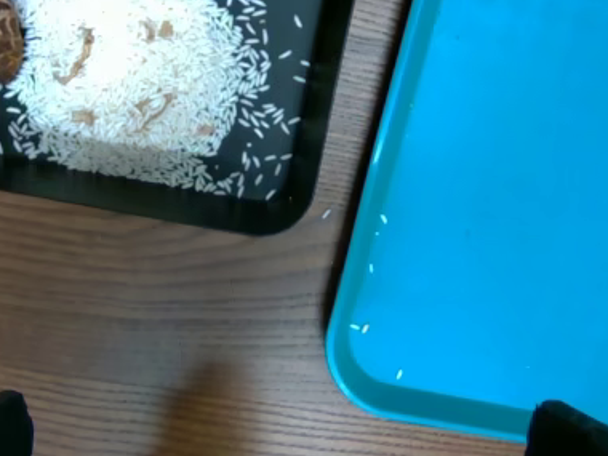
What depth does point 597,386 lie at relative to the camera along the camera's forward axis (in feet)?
1.055

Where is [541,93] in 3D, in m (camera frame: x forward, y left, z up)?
(0.277, -0.124, 0.070)

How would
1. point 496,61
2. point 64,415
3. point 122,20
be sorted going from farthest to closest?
point 64,415 → point 496,61 → point 122,20

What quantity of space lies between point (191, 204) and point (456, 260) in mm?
149

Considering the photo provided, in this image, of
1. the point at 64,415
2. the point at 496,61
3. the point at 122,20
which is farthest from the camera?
the point at 64,415

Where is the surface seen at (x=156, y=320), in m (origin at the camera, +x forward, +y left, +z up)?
(0.290, 0.084, -0.052)

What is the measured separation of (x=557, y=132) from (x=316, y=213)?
0.136m

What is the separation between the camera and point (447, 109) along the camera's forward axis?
0.899ft

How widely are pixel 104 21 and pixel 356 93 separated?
12.8cm

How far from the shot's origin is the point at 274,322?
29.6 centimetres

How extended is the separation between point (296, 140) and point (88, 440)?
0.217m

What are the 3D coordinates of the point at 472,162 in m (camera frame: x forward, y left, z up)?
(0.282, -0.090, 0.035)

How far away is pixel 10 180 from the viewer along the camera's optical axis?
0.252 meters

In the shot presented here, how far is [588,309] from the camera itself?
0.309 meters

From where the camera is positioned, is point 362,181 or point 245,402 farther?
point 245,402

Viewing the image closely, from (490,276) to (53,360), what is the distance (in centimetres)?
25.4

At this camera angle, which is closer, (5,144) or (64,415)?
(5,144)

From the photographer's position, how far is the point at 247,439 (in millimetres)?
313

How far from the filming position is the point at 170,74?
0.836ft

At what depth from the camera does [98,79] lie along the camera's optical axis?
0.251 m

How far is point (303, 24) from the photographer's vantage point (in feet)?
0.847

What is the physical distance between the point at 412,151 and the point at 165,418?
0.210 metres

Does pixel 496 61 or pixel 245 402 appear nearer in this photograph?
pixel 496 61
